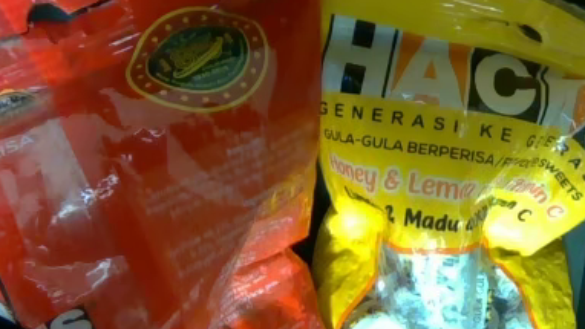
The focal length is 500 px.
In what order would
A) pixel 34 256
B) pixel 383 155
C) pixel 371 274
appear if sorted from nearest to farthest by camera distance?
pixel 34 256, pixel 383 155, pixel 371 274

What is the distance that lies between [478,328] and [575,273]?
0.180ft

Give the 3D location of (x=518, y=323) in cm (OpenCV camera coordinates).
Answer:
(6.9, 4.9, 14.3)

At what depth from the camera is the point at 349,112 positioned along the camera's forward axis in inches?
4.71

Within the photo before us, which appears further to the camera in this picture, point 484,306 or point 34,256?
point 484,306

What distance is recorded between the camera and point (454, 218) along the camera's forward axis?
0.434 feet

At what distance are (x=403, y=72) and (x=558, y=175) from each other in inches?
1.96

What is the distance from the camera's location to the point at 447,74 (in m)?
0.11

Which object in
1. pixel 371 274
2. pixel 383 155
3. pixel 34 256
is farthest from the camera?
pixel 371 274

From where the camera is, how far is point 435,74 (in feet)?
0.37

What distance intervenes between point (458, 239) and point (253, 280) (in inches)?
2.29

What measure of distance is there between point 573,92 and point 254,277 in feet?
0.30

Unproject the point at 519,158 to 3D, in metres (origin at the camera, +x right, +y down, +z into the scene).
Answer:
(0.058, -0.002, 0.120)

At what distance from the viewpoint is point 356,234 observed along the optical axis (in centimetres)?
14.7

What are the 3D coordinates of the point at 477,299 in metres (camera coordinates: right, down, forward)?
(0.055, 0.040, 0.141)

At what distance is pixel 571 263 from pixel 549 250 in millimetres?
26

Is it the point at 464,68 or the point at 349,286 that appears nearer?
the point at 464,68

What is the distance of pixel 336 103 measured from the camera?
0.389ft

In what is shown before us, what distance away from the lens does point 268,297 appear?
0.446 ft

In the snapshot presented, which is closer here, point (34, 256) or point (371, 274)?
point (34, 256)

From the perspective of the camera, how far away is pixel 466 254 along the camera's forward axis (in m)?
0.14

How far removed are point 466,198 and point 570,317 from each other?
0.06m

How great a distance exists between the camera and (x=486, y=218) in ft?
0.44
